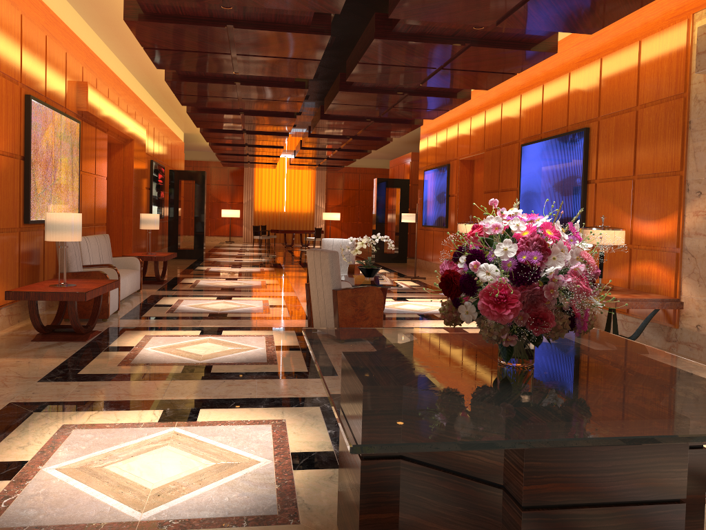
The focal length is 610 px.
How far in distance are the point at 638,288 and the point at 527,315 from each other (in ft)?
17.8

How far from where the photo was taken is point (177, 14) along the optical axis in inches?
251

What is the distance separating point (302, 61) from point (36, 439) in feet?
18.6

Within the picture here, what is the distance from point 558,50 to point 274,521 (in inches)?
324

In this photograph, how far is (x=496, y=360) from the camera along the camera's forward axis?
2.48 m

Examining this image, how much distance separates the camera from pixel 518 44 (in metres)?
7.00

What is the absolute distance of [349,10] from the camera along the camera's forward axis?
8.45m

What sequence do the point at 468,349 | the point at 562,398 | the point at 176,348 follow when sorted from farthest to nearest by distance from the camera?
1. the point at 176,348
2. the point at 468,349
3. the point at 562,398

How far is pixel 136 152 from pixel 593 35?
349 inches

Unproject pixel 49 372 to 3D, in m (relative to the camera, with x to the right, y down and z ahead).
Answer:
(-2.43, 1.06, 4.90)

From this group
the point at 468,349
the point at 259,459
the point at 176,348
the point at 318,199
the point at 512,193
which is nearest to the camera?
the point at 468,349

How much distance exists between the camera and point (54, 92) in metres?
7.87

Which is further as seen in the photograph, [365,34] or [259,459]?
[365,34]

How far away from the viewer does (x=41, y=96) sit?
744 cm

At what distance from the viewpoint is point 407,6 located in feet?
18.6

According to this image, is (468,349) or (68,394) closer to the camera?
(468,349)

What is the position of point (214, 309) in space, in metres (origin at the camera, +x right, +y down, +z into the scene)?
(-1.89, 0.94, 8.35)

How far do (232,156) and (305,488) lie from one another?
18803mm

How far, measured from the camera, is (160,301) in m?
8.91

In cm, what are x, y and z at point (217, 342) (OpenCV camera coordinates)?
(-138, 104, 621)

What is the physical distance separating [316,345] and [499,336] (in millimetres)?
824

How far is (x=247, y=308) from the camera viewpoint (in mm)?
8495

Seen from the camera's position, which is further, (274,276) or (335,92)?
(274,276)
